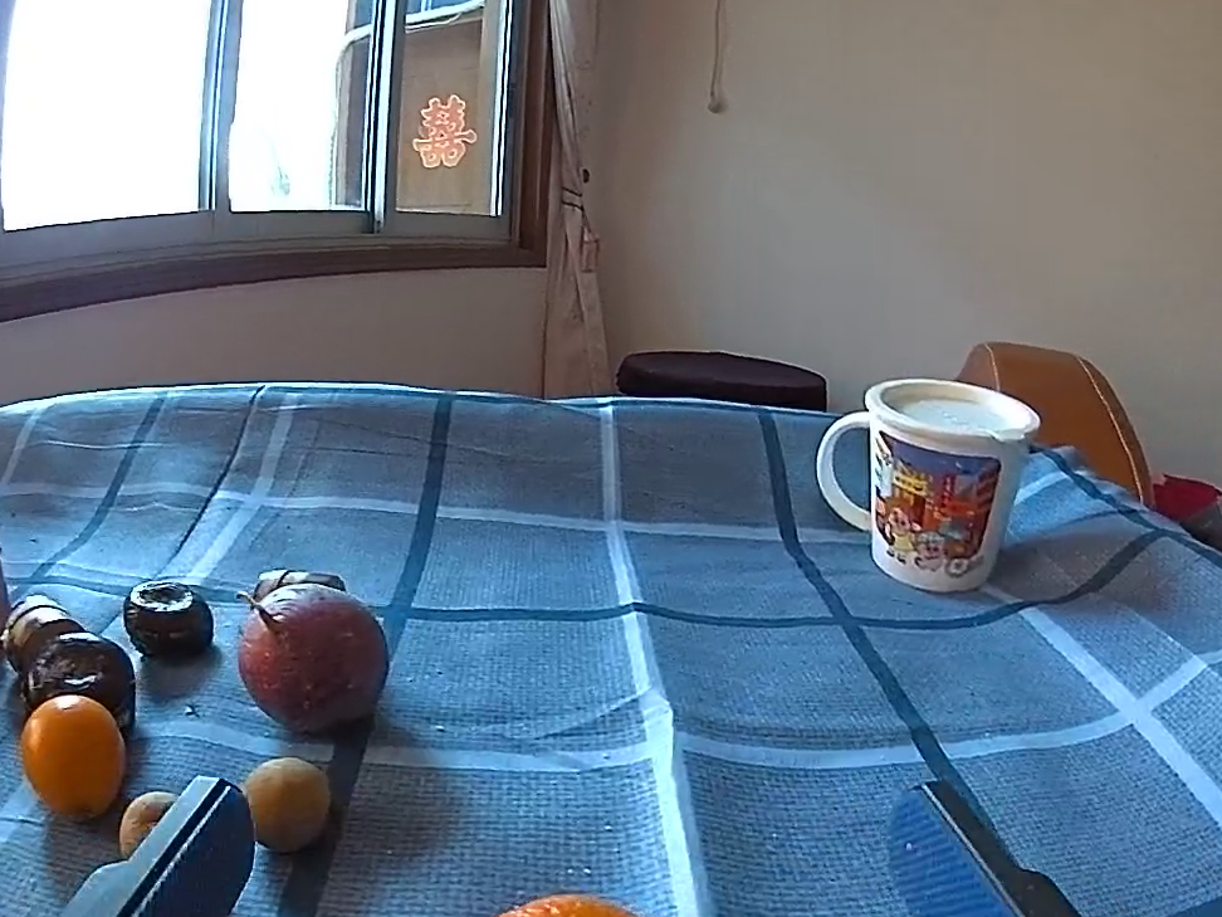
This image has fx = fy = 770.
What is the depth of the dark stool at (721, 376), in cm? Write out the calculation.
True size ≈ 57.5 cm
Opposite edges: (619, 369), (825, 385)
Apparent size = √((825 - 619)² + (385 - 369)²) = 207 px
Depth = focal length × true size / apparent size = 770 × 57.5 / 207 = 213.9 cm
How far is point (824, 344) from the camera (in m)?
2.32
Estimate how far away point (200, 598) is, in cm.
29.7
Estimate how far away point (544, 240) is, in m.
2.35
